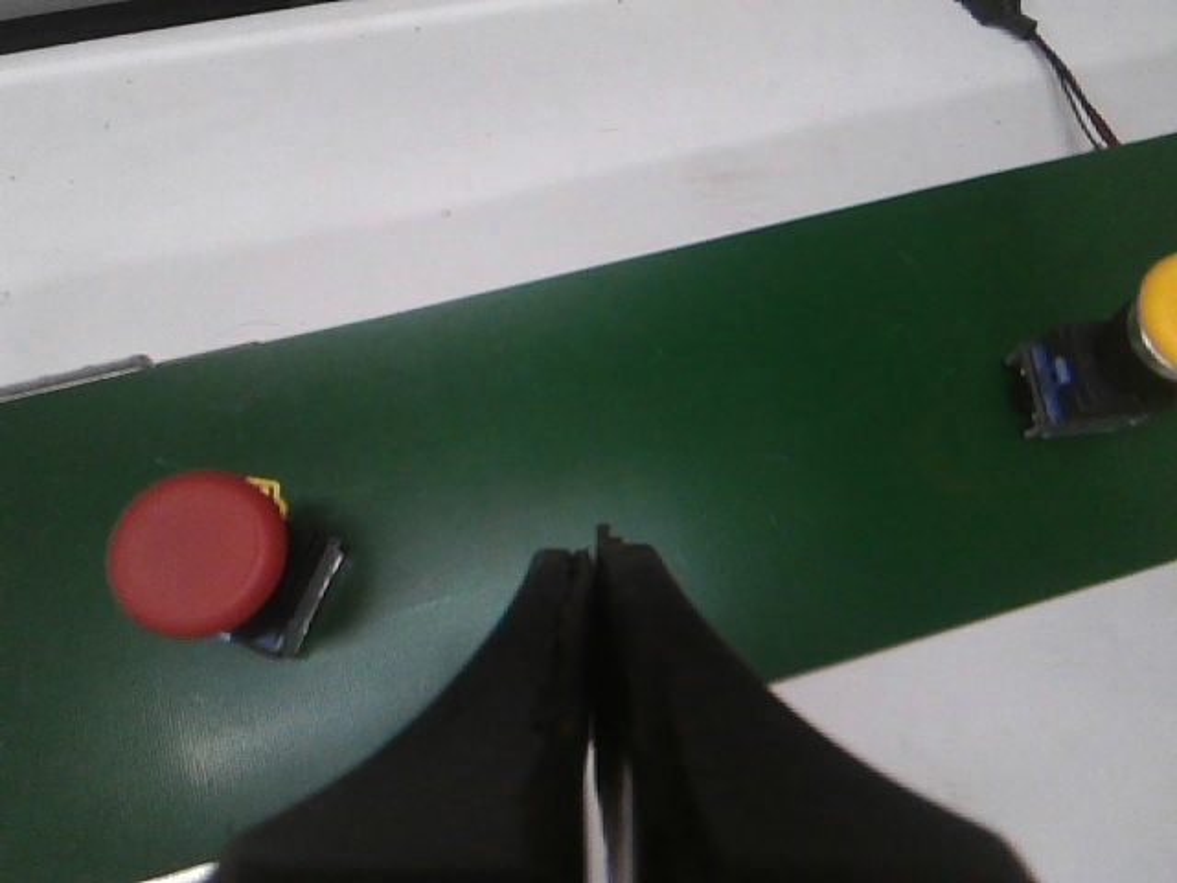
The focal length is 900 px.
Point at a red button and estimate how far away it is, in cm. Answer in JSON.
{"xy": [197, 543], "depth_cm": 21.2}
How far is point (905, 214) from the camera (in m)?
0.320
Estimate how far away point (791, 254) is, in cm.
31.3
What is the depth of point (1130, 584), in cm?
35.8
